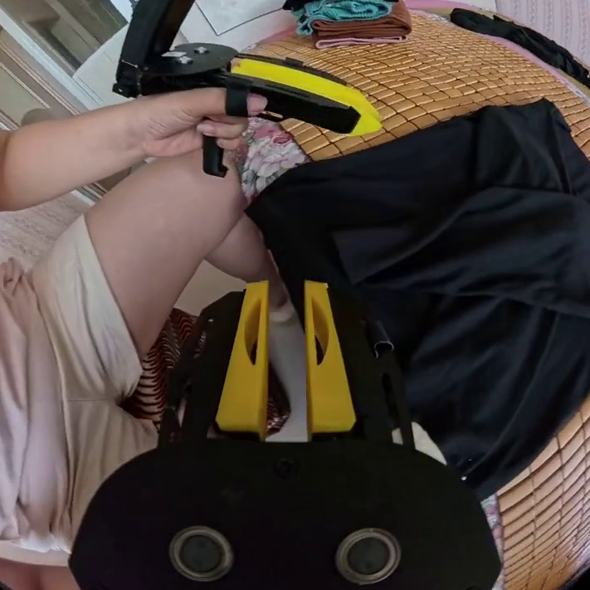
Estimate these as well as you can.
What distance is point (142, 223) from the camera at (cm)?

24.1 cm

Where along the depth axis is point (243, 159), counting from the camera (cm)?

32.6 cm

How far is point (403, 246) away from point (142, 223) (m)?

0.297 m

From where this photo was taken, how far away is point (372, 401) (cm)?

6.5 cm

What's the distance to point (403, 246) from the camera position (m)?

0.200 m

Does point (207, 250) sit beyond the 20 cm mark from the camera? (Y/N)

Y

